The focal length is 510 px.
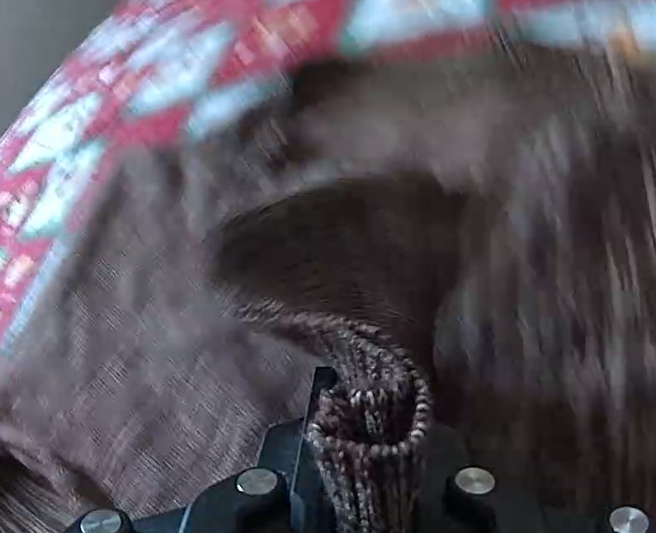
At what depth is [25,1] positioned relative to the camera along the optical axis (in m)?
1.329

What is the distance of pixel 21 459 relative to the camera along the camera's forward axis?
0.177 meters

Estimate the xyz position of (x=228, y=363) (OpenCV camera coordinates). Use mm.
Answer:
(-32, 31, 159)

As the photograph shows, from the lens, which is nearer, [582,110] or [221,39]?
[582,110]

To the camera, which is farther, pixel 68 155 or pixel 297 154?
pixel 68 155

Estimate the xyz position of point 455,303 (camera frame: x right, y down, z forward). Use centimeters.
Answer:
(3.2, 0.9, 12.3)

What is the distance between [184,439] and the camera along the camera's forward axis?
15.1 centimetres

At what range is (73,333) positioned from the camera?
208 millimetres

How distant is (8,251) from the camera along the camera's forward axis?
34.7cm

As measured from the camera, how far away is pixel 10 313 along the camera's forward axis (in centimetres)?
28.3

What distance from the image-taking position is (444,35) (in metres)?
0.222

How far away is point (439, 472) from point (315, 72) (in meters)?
0.194

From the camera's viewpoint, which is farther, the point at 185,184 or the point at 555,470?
the point at 185,184

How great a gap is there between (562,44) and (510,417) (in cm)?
15.8

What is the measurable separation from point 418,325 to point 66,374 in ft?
0.520

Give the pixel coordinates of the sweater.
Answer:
[372,417]

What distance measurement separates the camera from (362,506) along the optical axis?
70mm

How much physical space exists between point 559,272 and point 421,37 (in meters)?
0.162
